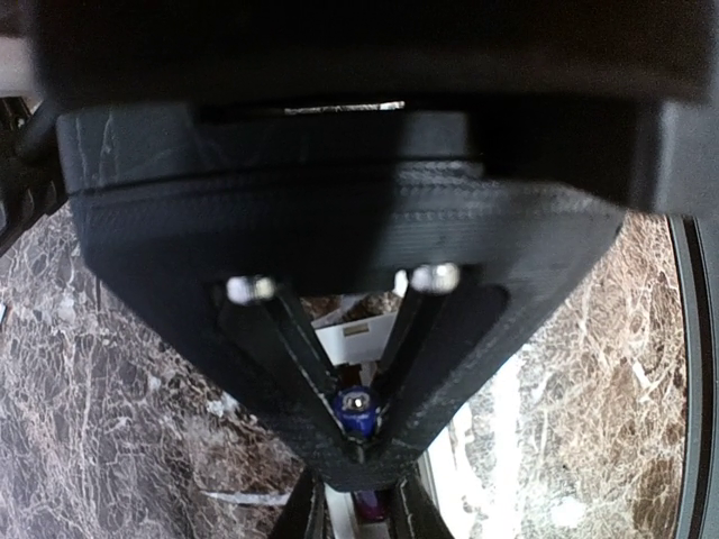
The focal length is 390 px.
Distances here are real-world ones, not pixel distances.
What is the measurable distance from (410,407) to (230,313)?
0.035 meters

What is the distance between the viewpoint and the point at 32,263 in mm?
130

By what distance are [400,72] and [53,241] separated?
170 mm

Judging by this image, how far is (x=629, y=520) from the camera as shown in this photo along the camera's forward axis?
97 mm

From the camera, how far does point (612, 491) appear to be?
10.0 cm

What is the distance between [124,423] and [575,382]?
0.517ft

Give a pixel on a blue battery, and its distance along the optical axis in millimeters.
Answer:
(357, 414), 73 millimeters

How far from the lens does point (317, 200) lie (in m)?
0.034

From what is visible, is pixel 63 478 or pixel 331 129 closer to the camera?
pixel 331 129

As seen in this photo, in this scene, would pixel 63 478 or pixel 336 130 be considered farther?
pixel 63 478

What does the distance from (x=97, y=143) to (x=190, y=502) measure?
0.124 meters

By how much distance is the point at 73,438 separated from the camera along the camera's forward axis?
0.114m

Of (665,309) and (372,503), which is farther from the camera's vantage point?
(665,309)

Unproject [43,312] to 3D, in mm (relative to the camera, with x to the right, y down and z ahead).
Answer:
(-128, 17, 125)

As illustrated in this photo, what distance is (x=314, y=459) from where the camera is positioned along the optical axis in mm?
70

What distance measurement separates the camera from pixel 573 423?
0.107 metres

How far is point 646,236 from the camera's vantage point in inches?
4.69

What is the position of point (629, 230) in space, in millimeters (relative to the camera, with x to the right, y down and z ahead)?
(107, -15, 120)
